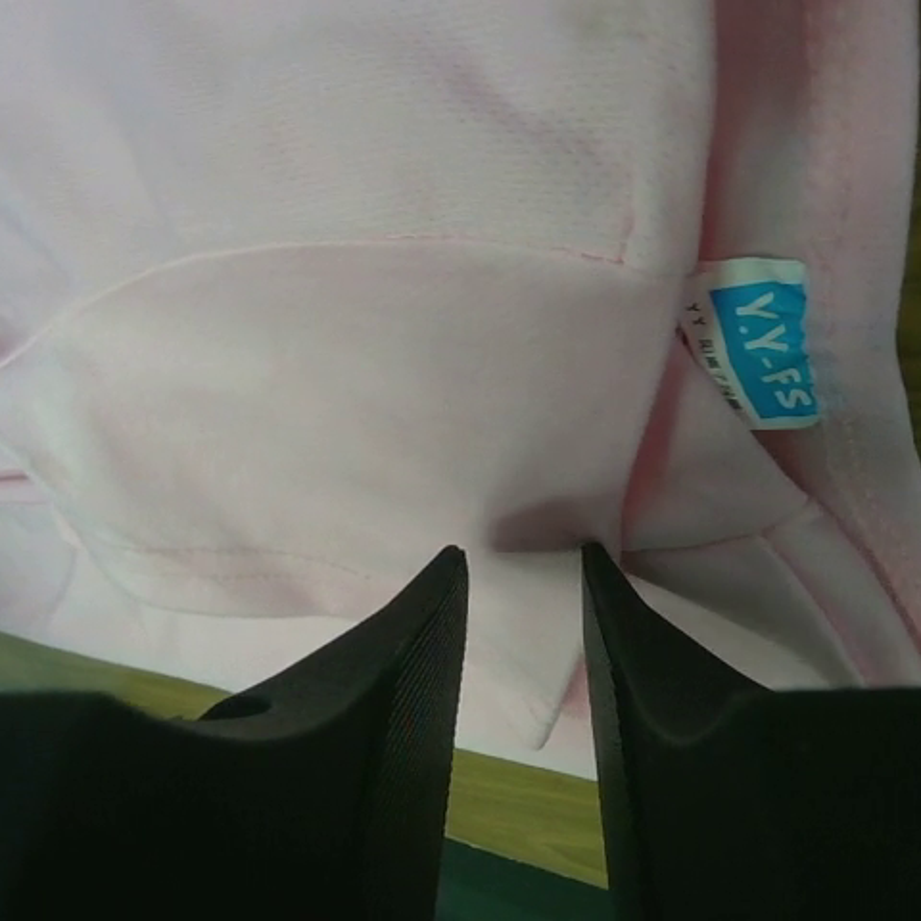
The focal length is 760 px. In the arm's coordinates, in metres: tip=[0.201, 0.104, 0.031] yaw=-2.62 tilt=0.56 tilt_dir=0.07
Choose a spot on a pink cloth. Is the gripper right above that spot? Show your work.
Pink cloth: at (311, 283)
Where the gripper would land: (536, 547)
Offset right in the image: about -0.045 m
Offset up in the image: about 0.049 m
Image right, in the arm's axes = (cos(yaw), sin(yaw)) = (cos(-2.62), sin(-2.62)) = (-0.867, -0.498)
Image up, in the arm's axes = (-sin(yaw), cos(yaw)) = (0.498, -0.867)
Move = offset right * image right + offset up * image up = -0.045 * (-0.867, -0.498) + 0.049 * (0.498, -0.867) = (0.063, -0.020) m
New position = tip + move = (0.201, 0.104) + (0.063, -0.020) = (0.264, 0.084) m
Length of the move = sqrt(0.063^2 + (-0.020)^2) = 0.066 m
Lined up (within 0.02 m)? 0.066 >= 0.02, so no
